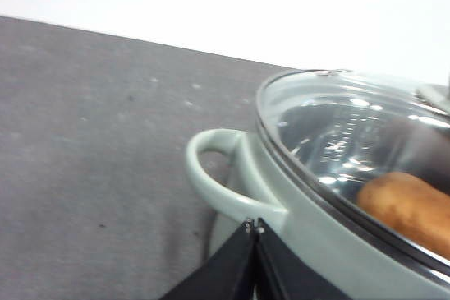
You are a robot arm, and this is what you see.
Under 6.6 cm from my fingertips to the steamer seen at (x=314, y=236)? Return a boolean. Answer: true
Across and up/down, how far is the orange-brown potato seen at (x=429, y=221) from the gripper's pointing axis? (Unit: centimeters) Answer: You'd move 11.1 cm right and 5.1 cm down.
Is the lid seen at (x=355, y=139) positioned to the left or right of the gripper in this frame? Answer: The lid seen at (x=355, y=139)? right.
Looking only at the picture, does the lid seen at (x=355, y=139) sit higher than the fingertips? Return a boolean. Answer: True.
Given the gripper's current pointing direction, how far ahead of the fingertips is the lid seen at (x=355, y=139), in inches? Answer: About 7.1 in.
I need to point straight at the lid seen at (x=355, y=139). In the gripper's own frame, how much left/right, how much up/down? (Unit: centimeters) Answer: It's 8.4 cm right and 2.5 cm down.
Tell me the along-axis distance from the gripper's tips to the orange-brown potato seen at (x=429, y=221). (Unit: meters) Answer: Something like 0.094 m.
